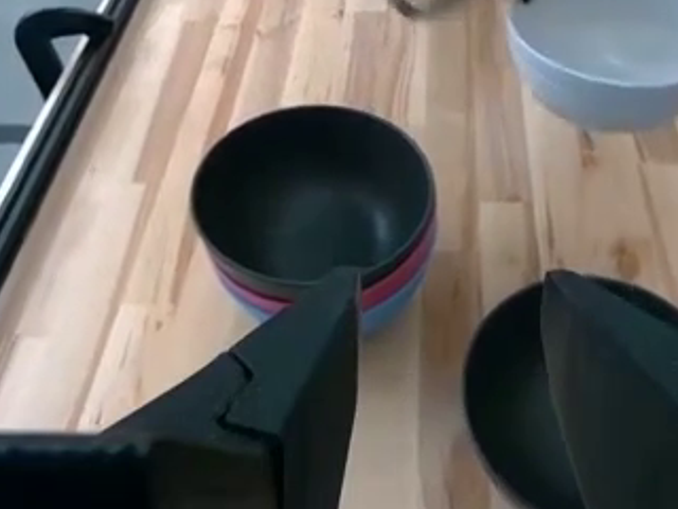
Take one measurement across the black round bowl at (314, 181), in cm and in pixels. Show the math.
Actual size ~ 15.4 cm
Opposite edges: (194, 217), (433, 182)
Size in pixels = sqrt((433 - 194)**2 + (217 - 182)**2) = 242 px
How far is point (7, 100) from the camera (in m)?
2.03
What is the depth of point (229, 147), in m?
0.46
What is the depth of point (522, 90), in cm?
64.6
